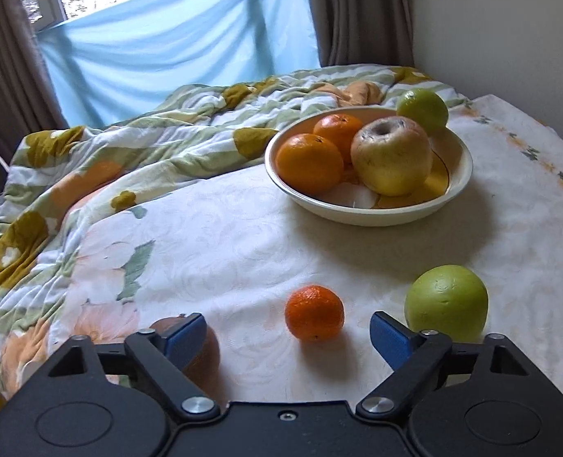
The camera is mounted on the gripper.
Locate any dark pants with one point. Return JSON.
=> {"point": null}
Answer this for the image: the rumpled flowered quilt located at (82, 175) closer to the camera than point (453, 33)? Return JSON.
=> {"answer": true}
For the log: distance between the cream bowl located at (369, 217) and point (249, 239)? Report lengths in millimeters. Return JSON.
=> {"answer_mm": 101}
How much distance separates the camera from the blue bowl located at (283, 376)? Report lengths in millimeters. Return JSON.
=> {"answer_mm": null}
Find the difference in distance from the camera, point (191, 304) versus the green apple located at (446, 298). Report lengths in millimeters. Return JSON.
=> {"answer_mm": 81}
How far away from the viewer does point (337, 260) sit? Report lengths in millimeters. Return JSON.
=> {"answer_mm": 223}
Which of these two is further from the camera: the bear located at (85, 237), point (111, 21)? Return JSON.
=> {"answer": null}
